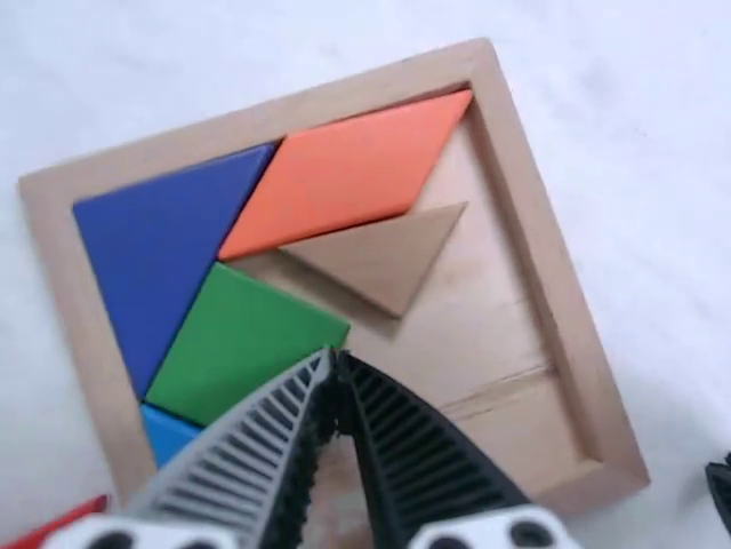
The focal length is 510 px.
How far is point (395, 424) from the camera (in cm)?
9.8
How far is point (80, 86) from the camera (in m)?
0.136
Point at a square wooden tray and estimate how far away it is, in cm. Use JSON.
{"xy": [520, 206], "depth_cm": 14.3}
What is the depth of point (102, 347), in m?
0.127
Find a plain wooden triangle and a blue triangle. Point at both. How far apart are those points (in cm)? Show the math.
Plain wooden triangle: pixel (383, 257), depth ≈ 13.7 cm
Blue triangle: pixel (154, 240), depth ≈ 12.9 cm
Gap across the image ≈ 5.8 cm
Depth gap = 13.7 - 12.9 = 0.8 cm
Straight-line distance = sqrt(gap across the image^2 + depth gap^2) = sqrt(5.8^2 + 0.8^2) = 5.9 cm
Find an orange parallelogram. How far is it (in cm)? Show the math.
Position in the image: (348, 172)
Edge pixels: (331, 123), (357, 225)
Size in the image = sqrt((357 - 331)^2 + (225 - 123)^2) = 105 px
Actual size ≈ 2.8 cm
Distance = focal length * actual size / size in the image = 510 * 2.8 / 105 = 13.6 cm
